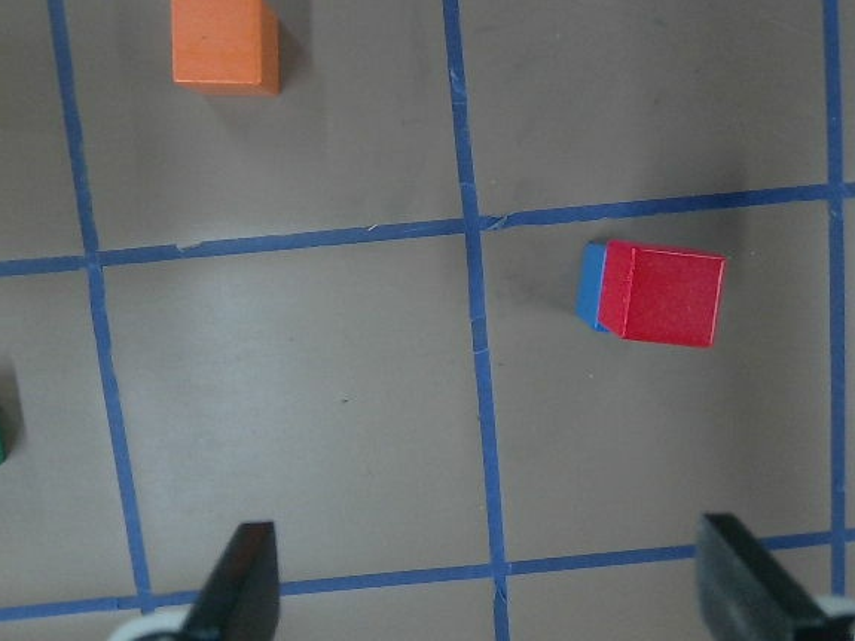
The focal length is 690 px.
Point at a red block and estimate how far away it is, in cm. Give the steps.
Position in the image: (660, 292)
Endpoints: (603, 287), (718, 301)
Apparent span = √((718 − 603)² + (301 − 287)²) = 116 px
Actual span ≈ 6.0 cm
Depth = focal length × actual span / apparent span = 690 × 6.0 / 116 = 35.7 cm
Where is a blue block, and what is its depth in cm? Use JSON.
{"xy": [595, 255], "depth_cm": 41.9}
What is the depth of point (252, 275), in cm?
44.4
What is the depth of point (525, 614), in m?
0.480
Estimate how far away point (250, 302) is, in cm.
44.7
